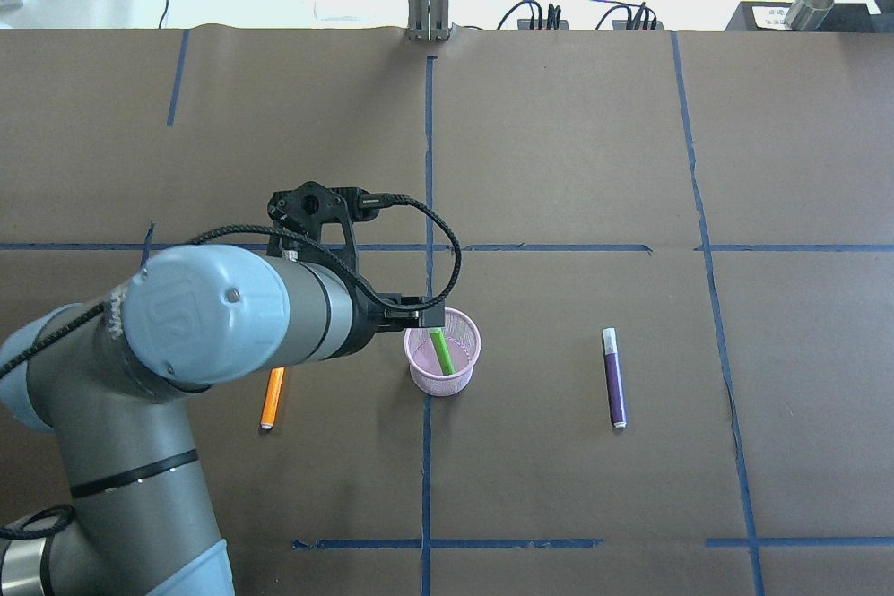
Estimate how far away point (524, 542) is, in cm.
76.0
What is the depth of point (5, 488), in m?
0.771
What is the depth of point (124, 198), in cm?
92.4
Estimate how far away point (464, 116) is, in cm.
98.3
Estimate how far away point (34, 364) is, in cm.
37.7
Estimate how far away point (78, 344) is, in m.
0.370
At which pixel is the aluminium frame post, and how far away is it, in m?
(428, 20), 0.992 m
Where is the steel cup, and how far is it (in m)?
(803, 15), 1.073 m
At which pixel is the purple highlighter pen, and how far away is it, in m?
(615, 384), 0.817 m
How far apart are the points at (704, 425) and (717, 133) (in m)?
0.465
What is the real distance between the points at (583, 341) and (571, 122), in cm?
35.9
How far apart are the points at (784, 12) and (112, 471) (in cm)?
125.8
